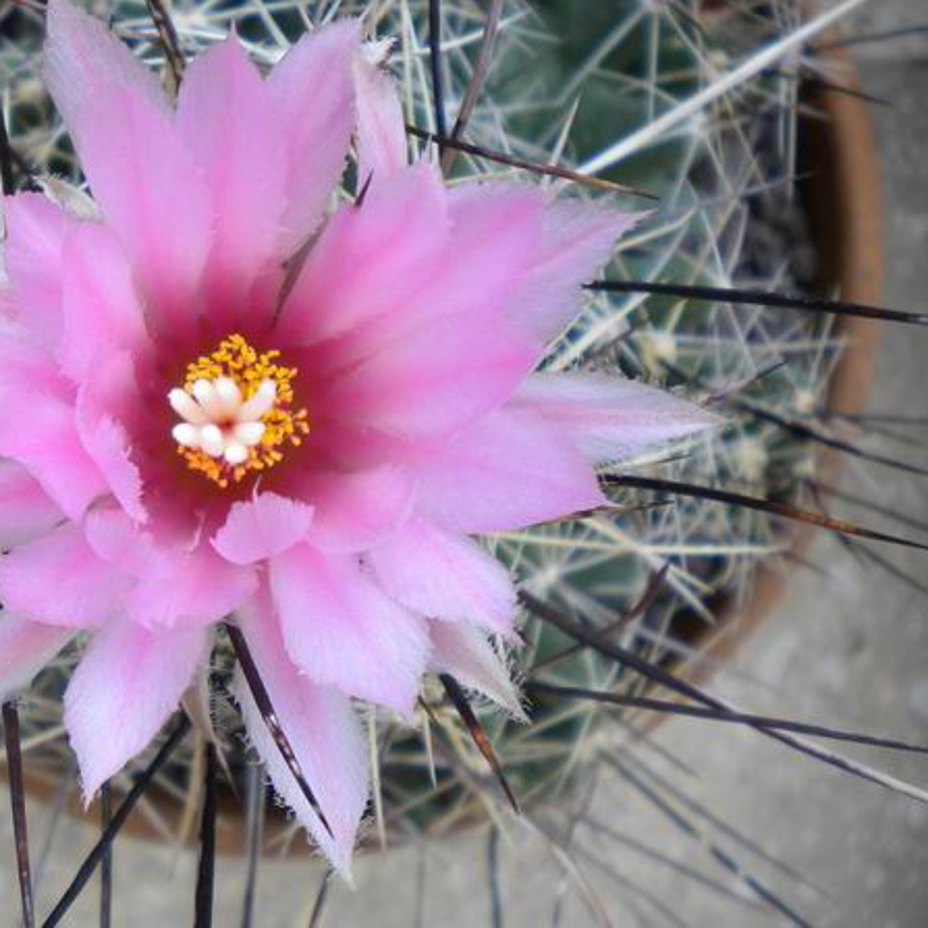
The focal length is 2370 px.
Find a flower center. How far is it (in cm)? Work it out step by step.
Pixel: (237, 412)
Edges: (210, 478), (260, 353)
Span in pixels = √((260 - 210)² + (478 - 353)²) = 135 px
True span ≈ 1.1 cm
Distance from the camera = focal length × true span / span in pixels = 2370 × 1.1 / 135 = 19.3 cm
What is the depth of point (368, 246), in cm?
18.5
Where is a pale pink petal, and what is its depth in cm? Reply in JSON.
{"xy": [131, 156], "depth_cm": 18.0}
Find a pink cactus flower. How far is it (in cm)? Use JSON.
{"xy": [241, 410], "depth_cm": 19.6}
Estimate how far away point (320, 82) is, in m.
0.181
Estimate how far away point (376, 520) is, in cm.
18.0
